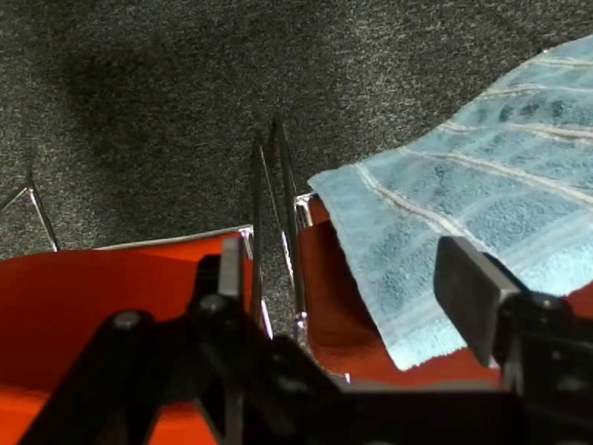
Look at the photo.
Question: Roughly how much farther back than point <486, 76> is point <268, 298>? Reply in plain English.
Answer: About 152 millimetres.

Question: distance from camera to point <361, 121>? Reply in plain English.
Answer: Estimated at 988 millimetres.

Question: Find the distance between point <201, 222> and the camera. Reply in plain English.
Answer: It's 1043 millimetres away.

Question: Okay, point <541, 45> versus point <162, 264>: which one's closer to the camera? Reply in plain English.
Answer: Point <162, 264>, it seems.

